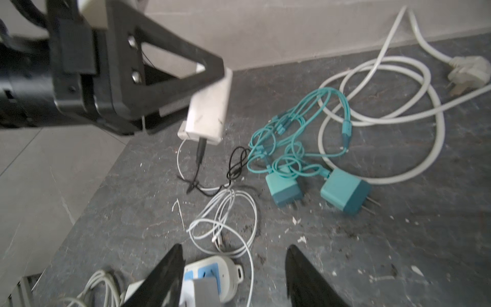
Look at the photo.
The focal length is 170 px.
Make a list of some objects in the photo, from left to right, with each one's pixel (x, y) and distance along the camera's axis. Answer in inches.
black cable: [201, 147], 6.4 in
white charging cable: [216, 212], 12.3 in
black cable: [234, 171], 13.3 in
teal charging cable: [264, 142], 13.2 in
teal usb charger: [283, 191], 9.8 in
teal usb charger: [344, 190], 8.5 in

